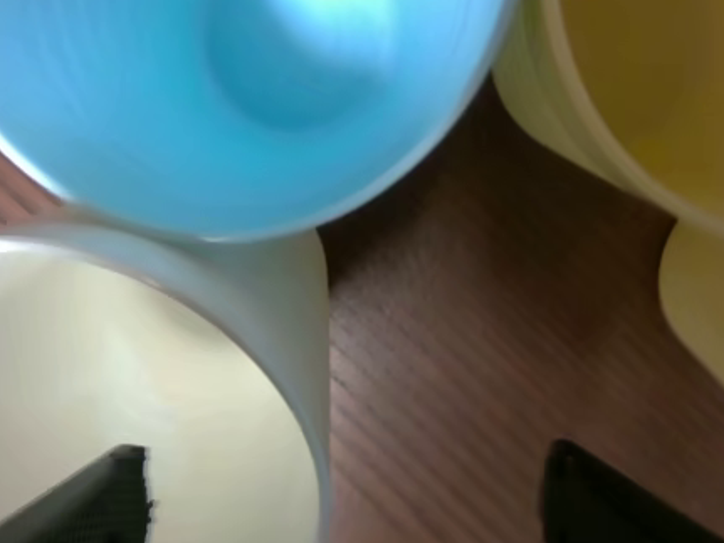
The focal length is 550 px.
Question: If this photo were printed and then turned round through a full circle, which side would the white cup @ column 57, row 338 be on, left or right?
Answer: Left

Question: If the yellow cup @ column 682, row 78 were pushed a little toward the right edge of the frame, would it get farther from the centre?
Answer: Yes

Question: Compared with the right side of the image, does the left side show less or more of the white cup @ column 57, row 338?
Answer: More

